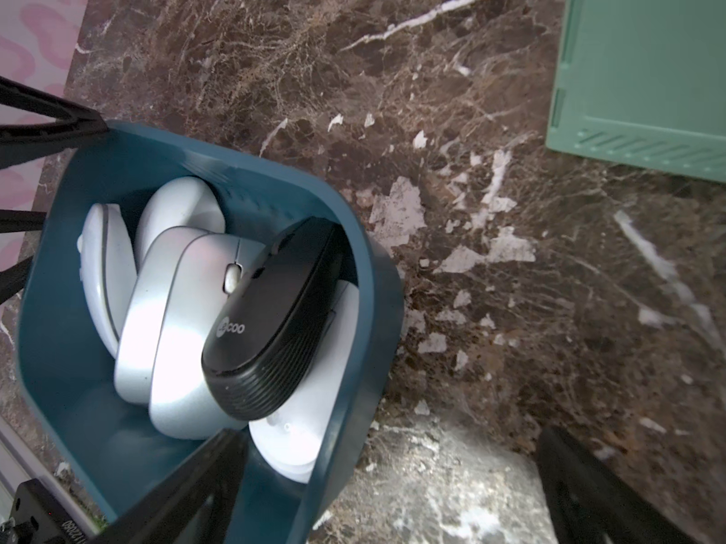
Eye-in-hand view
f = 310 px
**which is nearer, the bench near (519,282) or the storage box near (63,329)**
the bench

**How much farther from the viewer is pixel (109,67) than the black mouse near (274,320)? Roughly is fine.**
approx. 9 inches

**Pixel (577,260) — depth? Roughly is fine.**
approx. 5 inches

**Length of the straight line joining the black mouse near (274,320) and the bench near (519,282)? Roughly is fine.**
approx. 4 inches

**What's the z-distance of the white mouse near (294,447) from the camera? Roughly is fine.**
approx. 5 inches

